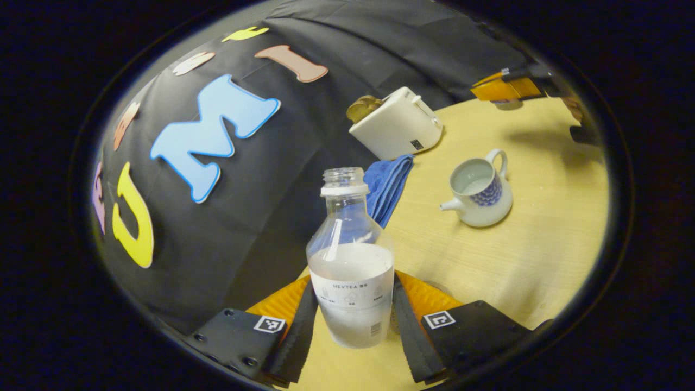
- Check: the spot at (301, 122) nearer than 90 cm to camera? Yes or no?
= Yes
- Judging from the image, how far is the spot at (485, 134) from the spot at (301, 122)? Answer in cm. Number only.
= 44.9
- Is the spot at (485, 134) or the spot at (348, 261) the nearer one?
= spot at (348, 261)
